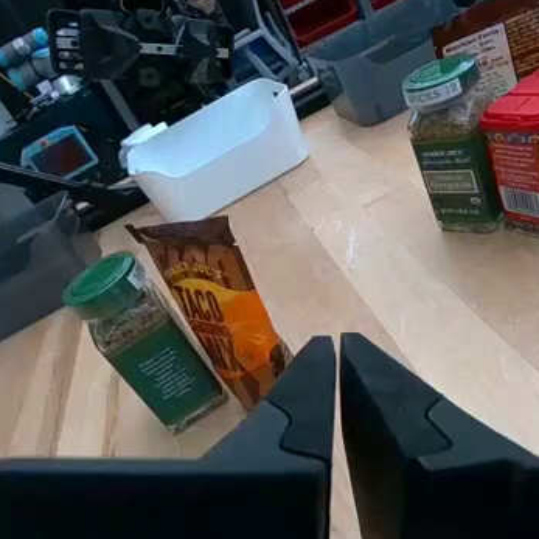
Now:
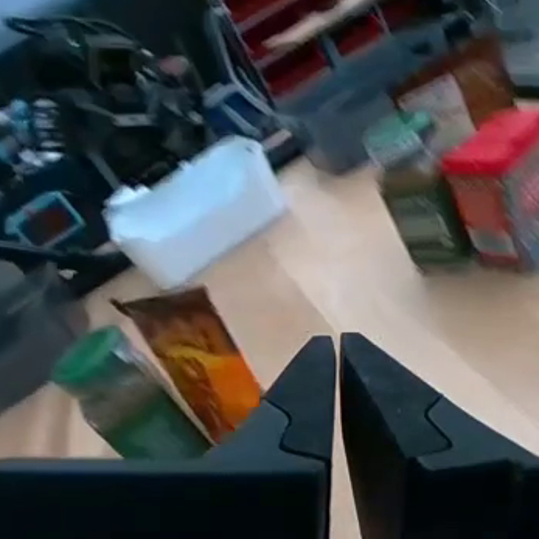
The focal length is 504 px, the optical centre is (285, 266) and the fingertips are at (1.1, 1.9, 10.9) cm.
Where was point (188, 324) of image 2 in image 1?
[205, 255]
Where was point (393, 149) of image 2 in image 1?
[432, 97]
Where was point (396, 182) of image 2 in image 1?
[430, 131]
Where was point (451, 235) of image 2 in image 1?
[480, 192]
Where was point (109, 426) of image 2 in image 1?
[117, 351]
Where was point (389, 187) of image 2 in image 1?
[421, 136]
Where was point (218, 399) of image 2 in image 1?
[228, 334]
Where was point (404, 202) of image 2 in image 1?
[436, 154]
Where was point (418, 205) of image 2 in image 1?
[450, 159]
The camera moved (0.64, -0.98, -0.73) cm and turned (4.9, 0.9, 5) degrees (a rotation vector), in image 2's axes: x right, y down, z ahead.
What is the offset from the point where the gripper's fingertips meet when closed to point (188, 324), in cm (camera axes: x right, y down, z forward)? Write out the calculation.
Same point in image 1: (205, 255)
Lens distortion: small
Without the rotation = (205, 255) rotated by (-4.9, -0.9, -5) degrees = (198, 306)
Shift in y = 306 - 324 = -18 px
Pixels from centre = 306 - 266 = 40 px
Depth = (focal length * move down - pixels from centre * move ahead) / shift = (504 * (-0.98) - 40 * (-0.73)) / (-18) = (-493.92 - (-29.2)) / (-18) = -464.72 / (-18) = 25.8 cm
Right of the camera = (x - centre x) * depth / focal length = (188 - 285) * 25.8 / 504 = -5.0 cm
Down from the camera = (y - centre y) * depth / focal length = (324 - 266) * 25.8 / 504 = 3.0 cm
Offset = (right, down, depth) - fingertips = (-5.0, 3.0, 25.8) - (1.1, 1.9, 10.9) = (-6.1, 1.1, 14.9) cm
Between the fingers? no
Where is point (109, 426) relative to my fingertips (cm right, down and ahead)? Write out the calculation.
Same point in image 1: (117, 351)
Lens distortion: small, but the shift is too small to rely on once the turn is undone
Estimated depth: about 27.3 cm
Right of the camera = (x - centre x) * depth / focal length = (109 - 285) * 27.3 / 504 = -9.5 cm
Down from the camera = (y - centre y) * depth / focal length = (426 - 266) * 27.3 / 504 = 8.7 cm
Offset = (right, down, depth) - fingertips = (-9.5, 8.7, 27.3) - (1.1, 1.9, 10.9) = (-10.6, 6.8, 16.4) cm
Between the fingers? no
